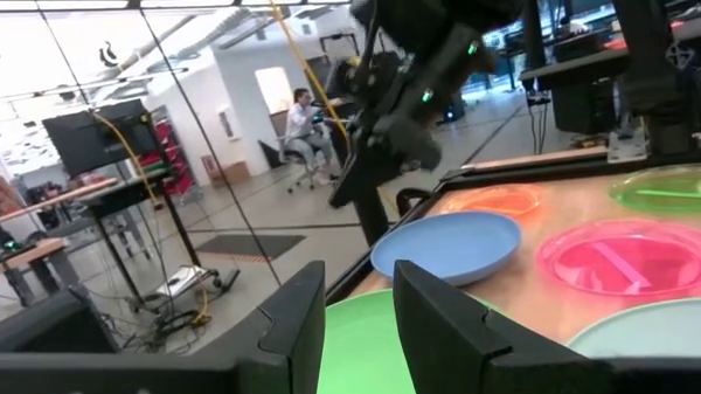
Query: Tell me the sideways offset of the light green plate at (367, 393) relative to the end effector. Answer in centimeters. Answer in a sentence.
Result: To line the gripper up with the light green plate at (367, 393), it needs to move 2.3 cm to the right.
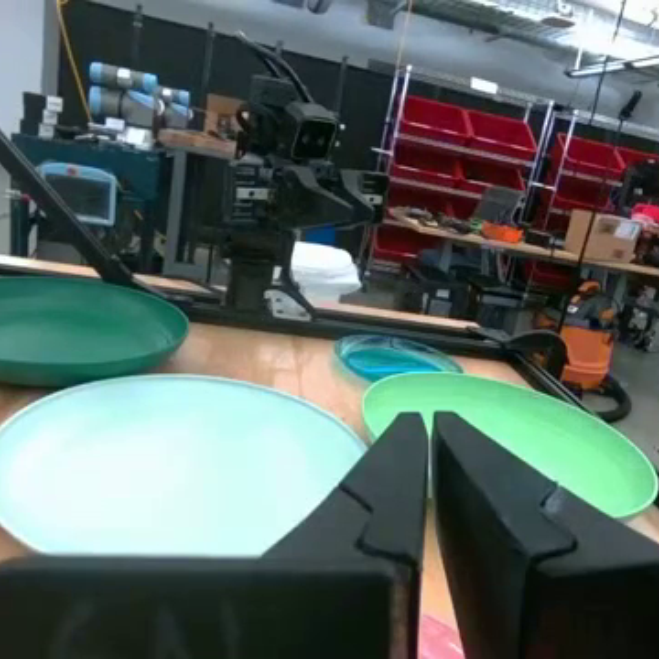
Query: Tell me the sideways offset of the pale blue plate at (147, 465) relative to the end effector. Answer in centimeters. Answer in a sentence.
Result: To line the gripper up with the pale blue plate at (147, 465), it needs to move 16.3 cm to the left.
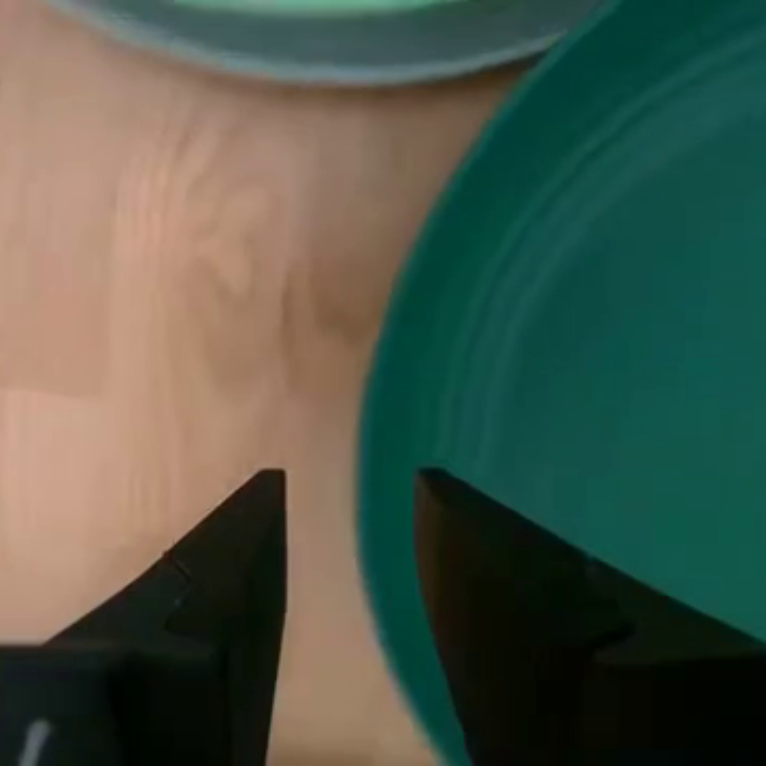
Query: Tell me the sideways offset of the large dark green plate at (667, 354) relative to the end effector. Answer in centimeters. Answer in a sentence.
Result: To line the gripper up with the large dark green plate at (667, 354), it needs to move 8.3 cm to the right.
